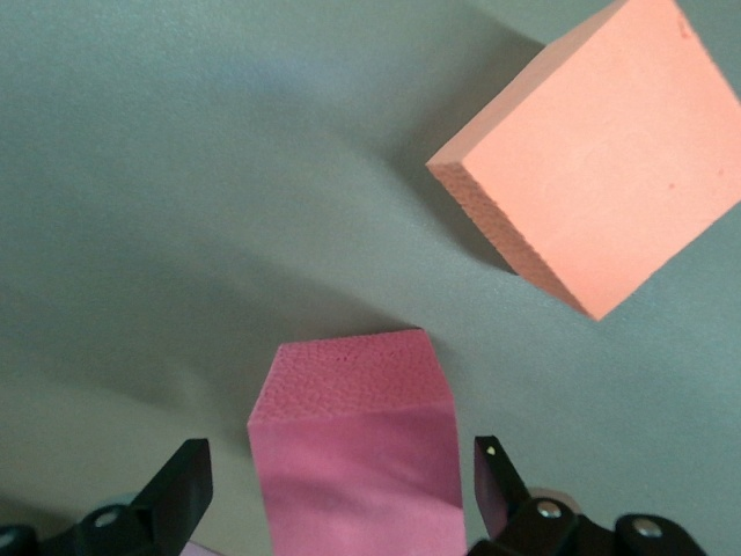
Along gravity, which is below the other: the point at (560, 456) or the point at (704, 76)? the point at (560, 456)
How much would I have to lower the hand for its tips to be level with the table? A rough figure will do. roughly 3 centimetres
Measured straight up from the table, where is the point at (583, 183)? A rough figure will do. roughly 6 centimetres
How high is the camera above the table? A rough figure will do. roughly 18 centimetres
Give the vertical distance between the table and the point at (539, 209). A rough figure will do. roughly 6 centimetres
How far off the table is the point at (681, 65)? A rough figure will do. roughly 6 centimetres
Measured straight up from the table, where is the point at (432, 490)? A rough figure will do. roughly 6 centimetres
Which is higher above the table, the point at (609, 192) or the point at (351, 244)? the point at (609, 192)
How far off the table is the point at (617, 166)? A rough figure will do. roughly 6 centimetres
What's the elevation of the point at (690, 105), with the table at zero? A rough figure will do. roughly 6 centimetres
